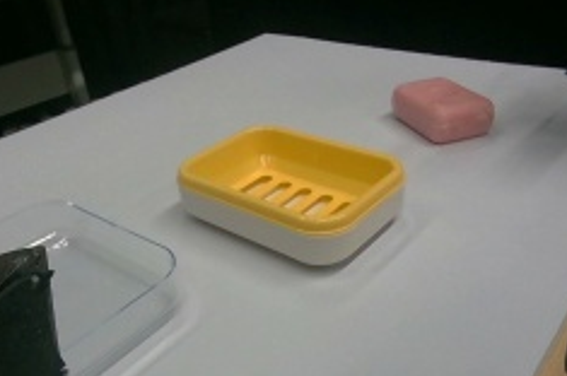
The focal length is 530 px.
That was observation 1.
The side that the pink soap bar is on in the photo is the right.
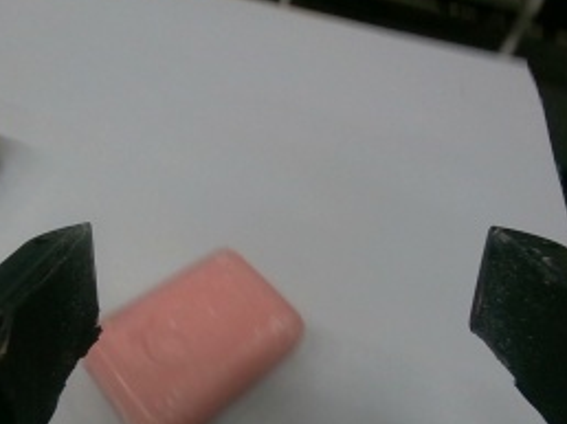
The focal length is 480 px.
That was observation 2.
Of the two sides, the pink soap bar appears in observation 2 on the left.
